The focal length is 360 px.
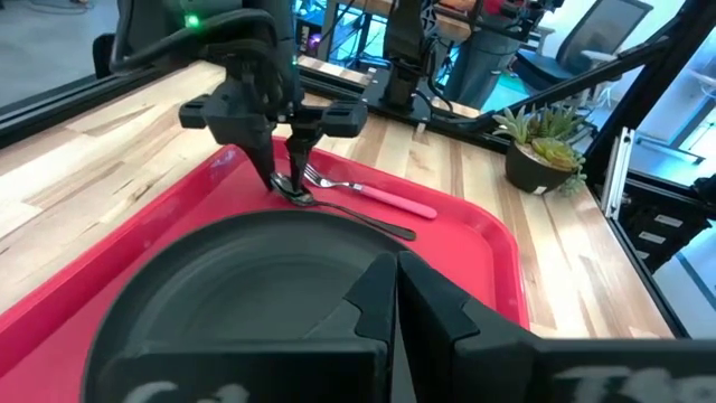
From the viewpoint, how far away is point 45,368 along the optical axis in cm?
22.2

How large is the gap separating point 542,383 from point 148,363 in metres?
0.039

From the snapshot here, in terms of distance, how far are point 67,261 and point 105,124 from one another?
0.214 meters

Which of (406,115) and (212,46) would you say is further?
(406,115)

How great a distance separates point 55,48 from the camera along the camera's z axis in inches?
86.04

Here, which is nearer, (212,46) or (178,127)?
(212,46)

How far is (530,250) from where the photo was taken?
439 mm

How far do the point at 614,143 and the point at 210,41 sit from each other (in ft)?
2.008

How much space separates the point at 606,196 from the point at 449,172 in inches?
10.44

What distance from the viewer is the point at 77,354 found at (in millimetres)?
232

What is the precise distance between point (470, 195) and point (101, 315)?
42.7 cm

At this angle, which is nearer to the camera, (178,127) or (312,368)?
(312,368)

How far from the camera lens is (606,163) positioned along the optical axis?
60.3 centimetres

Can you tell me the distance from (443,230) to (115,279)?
0.325 m

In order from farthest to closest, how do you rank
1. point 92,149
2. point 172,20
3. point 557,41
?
point 557,41 > point 92,149 > point 172,20

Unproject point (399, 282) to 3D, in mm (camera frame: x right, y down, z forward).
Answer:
(9, 19, 88)

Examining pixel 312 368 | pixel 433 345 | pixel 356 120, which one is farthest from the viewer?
pixel 356 120

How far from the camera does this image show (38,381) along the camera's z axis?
21.6 centimetres

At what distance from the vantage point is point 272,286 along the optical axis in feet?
0.985

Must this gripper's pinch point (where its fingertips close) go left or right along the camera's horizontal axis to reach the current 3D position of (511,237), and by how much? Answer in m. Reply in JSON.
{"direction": "right", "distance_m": 0.156}

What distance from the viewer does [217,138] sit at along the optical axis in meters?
0.290

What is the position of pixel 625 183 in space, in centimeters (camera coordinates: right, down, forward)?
(45.7, -3.9, 62.0)

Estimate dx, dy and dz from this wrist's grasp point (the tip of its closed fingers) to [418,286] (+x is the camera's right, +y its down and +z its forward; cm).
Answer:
(0.3, -0.1, -2.8)

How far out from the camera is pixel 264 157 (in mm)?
361

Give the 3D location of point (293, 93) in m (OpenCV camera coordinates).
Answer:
(-0.060, -0.100, 0.323)

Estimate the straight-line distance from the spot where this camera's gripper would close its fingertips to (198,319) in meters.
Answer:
0.209

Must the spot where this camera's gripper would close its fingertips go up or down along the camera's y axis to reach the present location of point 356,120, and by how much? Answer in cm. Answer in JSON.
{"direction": "up", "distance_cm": 9.4}
